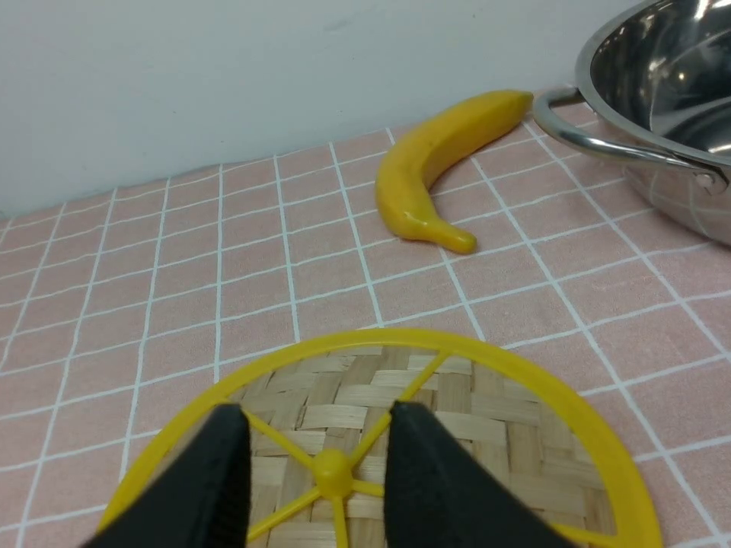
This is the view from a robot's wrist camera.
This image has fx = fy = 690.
What gripper opening do I need for the yellow hub at 332,465 in inches? Answer in JSON.
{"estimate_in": 0.5}

